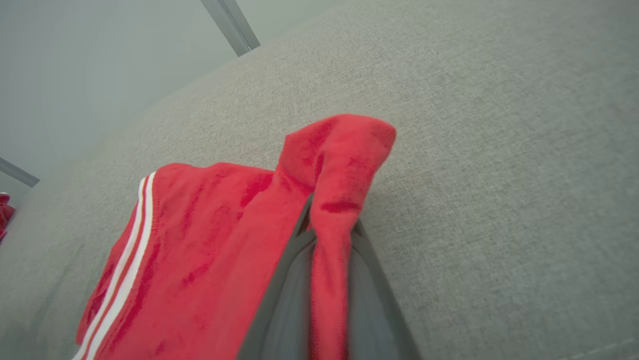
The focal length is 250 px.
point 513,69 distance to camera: 15.5 cm
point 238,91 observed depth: 28.0 cm
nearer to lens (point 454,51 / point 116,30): point 454,51
